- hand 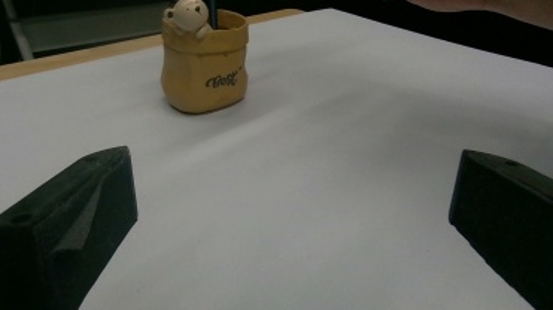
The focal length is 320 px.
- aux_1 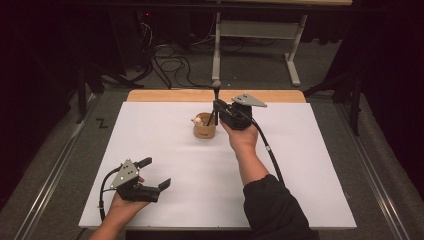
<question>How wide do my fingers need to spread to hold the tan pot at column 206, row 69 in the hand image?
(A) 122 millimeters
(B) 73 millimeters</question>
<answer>B</answer>
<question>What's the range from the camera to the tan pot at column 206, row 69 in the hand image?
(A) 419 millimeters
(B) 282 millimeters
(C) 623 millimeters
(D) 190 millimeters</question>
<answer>B</answer>
